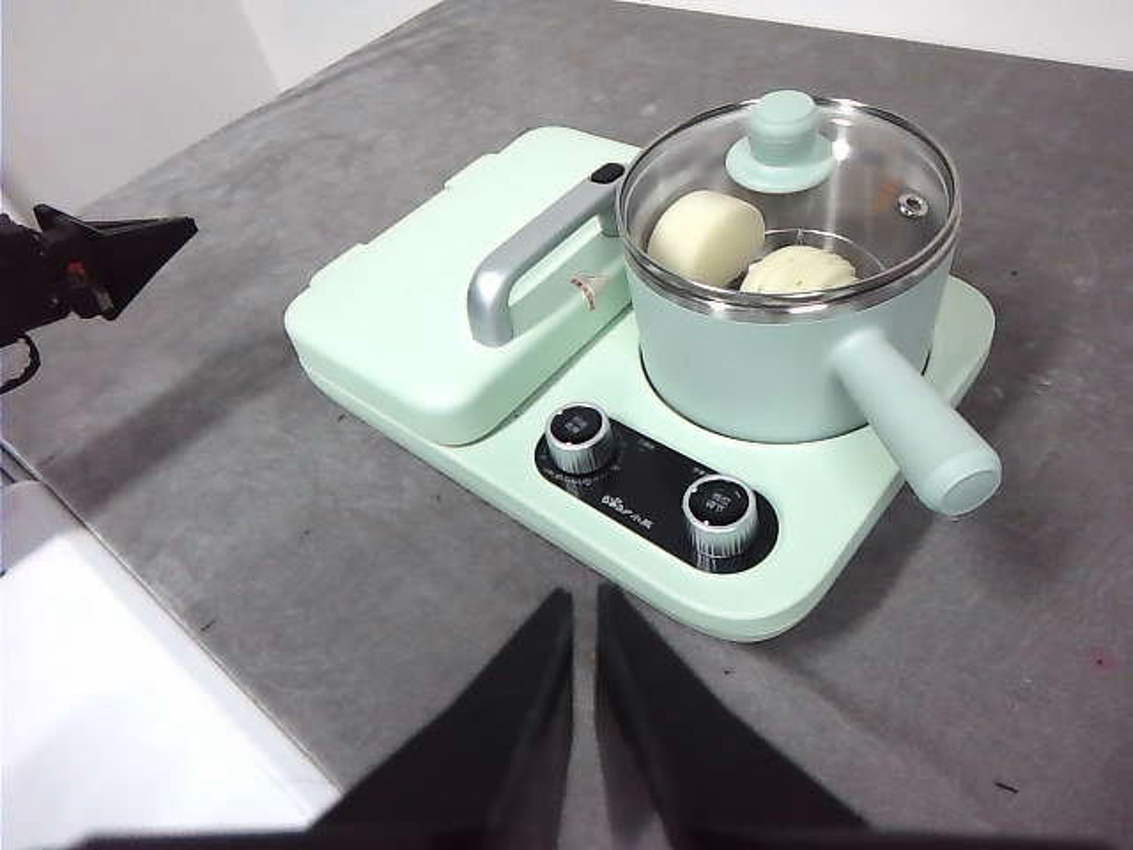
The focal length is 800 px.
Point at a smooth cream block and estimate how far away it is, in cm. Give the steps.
Location: (788, 270)
Edge pixels: (749, 270), (854, 270)
Apparent size = 854 − 749 = 105 px
True size ≈ 4.9 cm
Depth = focal length × true size ÷ apparent size = 800 × 4.9 ÷ 105 = 37.3 cm
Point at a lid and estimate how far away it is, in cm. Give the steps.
Location: (843, 177)
Edge pixels: (622, 233), (954, 176)
Apparent size = √((954 − 622)² + (233 − 176)²) = 337 px
True size ≈ 15.3 cm
Depth = focal length × true size ÷ apparent size = 800 × 15.3 ÷ 337 = 36.3 cm
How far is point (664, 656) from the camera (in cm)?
9.8
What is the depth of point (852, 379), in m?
0.341
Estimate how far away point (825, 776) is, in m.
0.339
